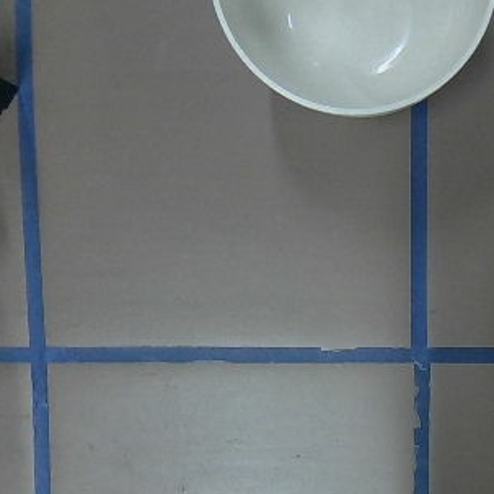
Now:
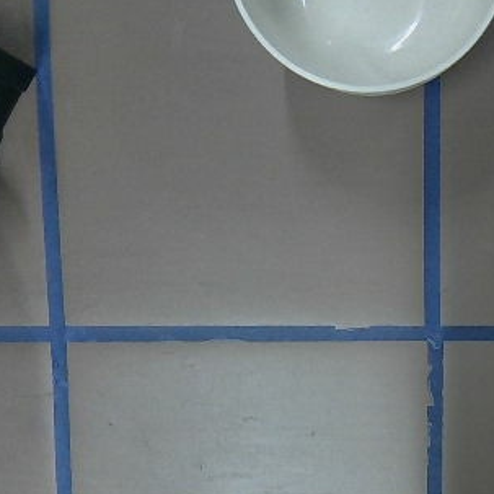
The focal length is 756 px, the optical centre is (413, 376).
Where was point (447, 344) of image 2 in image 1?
[434, 366]
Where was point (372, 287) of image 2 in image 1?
[358, 309]
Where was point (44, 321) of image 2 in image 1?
[24, 342]
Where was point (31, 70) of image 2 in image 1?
[12, 88]
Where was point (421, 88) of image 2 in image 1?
[408, 111]
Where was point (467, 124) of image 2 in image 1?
[454, 146]
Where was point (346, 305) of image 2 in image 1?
[332, 327]
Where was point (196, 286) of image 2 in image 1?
[180, 306]
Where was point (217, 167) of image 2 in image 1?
[202, 186]
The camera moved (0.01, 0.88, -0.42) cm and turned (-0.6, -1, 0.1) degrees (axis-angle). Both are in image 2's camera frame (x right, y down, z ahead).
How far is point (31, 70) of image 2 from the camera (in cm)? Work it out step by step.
Match in image 1: (12, 88)
Lens distortion: small
Corrected for the turn = (12, 88) rotated by (0.6, 1, -0.1) degrees = (27, 82)
Shift in y = 82 - 70 = 12 px
Pixels from centre = 82 - 376 = -294 px
Depth = (focal length · move down - pixels from centre · move ahead) / shift = (756 · 0.88 - (-294) · (-0.42)) / 12 = (665.28 - 123.48) / 12 = 541.8 / 12 = 45.1 cm
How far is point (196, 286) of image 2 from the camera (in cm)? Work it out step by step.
Match in image 1: (180, 306)
Lens distortion: small
Corrected for the turn = (180, 306) rotated by (0.6, 1, -0.1) degrees = (194, 299)
Shift in y = 299 - 286 = 13 px
Pixels from centre = 299 - 376 = -77 px
Depth = (focal length · move down - pixels from centre · move ahead) / shift = (756 · 0.88 - (-77) · (-0.42)) / 13 = (665.28 - 32.34) / 13 = 632.94 / 13 = 48.7 cm
